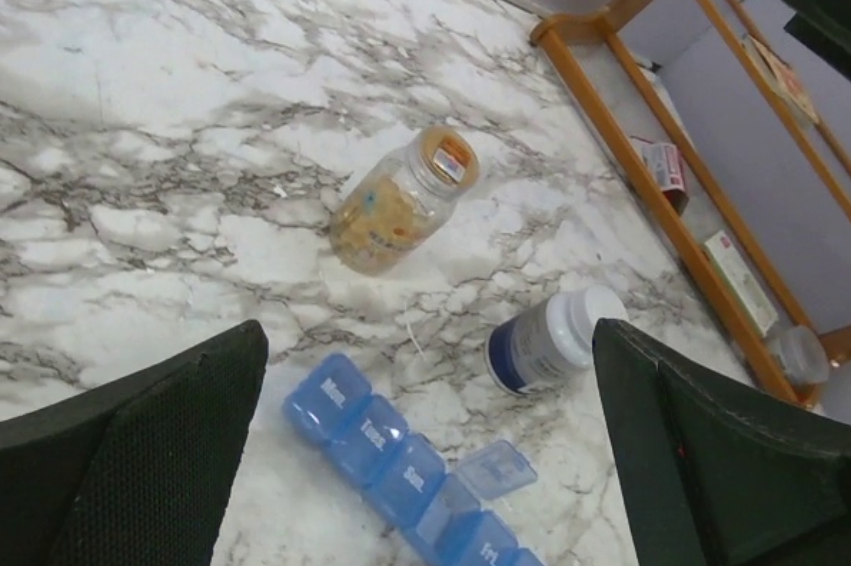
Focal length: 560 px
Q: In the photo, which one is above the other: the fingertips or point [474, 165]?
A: point [474, 165]
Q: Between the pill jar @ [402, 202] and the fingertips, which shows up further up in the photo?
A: the pill jar @ [402, 202]
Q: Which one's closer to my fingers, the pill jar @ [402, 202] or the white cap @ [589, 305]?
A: the pill jar
